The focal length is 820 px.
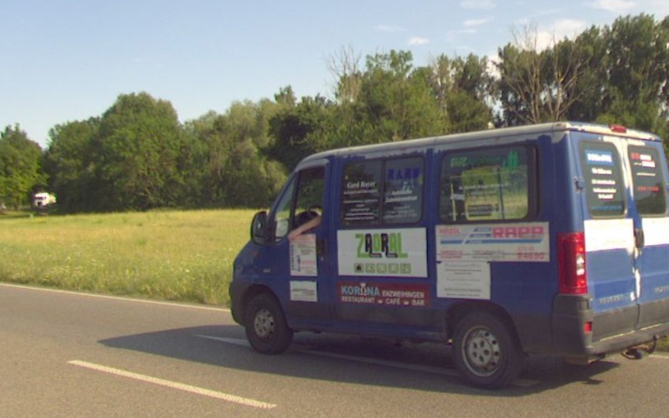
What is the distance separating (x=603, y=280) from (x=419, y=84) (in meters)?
62.7

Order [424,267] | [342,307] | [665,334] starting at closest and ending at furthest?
[665,334] → [424,267] → [342,307]

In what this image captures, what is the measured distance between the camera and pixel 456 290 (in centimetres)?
667

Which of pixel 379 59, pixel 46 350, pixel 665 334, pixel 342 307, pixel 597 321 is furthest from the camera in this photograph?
pixel 379 59

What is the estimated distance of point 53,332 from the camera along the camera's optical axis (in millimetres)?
11034

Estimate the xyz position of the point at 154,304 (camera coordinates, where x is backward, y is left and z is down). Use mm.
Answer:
(-14126, 3018, 1581)

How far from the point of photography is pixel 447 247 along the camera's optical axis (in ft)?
22.2

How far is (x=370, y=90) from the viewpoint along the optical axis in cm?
7590

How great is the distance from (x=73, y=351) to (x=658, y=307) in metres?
6.45

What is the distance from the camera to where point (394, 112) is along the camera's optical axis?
226 feet

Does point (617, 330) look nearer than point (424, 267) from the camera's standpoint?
Yes

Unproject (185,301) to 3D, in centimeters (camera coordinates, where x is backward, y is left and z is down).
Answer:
(-1439, 254, 156)

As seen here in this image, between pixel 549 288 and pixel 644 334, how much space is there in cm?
79

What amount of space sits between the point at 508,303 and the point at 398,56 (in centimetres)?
6193

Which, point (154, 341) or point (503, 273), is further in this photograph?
point (154, 341)

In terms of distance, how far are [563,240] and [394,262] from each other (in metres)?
1.72

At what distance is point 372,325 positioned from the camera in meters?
7.36

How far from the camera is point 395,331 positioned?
7.23m

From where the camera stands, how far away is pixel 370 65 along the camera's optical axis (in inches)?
2717

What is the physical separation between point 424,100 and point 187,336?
6250 centimetres

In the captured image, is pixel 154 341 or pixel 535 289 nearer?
pixel 535 289

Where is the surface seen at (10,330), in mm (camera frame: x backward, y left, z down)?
(-11268, 4298, 1573)

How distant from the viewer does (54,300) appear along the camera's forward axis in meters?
15.6
